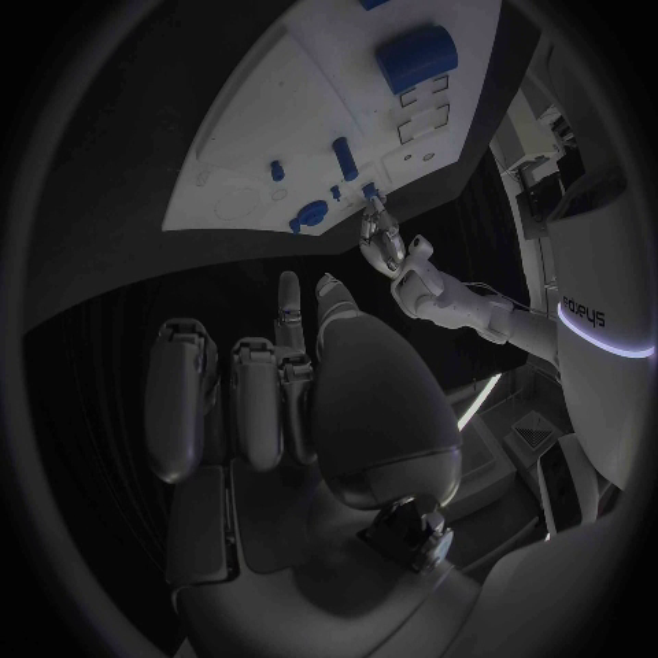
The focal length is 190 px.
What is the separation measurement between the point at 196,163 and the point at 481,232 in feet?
5.34

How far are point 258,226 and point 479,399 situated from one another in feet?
6.93

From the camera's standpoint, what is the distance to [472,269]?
3.550 ft

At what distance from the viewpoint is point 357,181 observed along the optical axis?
0.886 ft

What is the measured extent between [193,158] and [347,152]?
152mm

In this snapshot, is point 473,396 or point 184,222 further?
point 473,396

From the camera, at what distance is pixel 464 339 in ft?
3.57

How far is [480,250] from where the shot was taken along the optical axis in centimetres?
103.8

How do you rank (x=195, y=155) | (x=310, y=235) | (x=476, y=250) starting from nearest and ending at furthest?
(x=195, y=155)
(x=310, y=235)
(x=476, y=250)

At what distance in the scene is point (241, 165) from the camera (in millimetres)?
139

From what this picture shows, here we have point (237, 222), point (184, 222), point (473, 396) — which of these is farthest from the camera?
point (473, 396)

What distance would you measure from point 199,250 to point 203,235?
0.152 feet

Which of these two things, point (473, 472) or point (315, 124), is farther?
point (473, 472)

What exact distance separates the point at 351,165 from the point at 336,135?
0.03 metres

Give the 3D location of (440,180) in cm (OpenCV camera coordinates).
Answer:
(30.5, -31.2, 37.1)

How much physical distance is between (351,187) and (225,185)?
0.21m

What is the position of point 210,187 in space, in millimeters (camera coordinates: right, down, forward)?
(-128, -126, 158)

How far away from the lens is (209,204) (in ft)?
0.60

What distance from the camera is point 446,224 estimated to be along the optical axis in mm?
1083

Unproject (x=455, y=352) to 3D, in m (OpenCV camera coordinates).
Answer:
(0.936, 0.146, 1.122)

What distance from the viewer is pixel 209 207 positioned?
0.612 feet

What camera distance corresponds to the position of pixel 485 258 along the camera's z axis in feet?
3.38

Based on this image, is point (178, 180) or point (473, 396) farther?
point (473, 396)
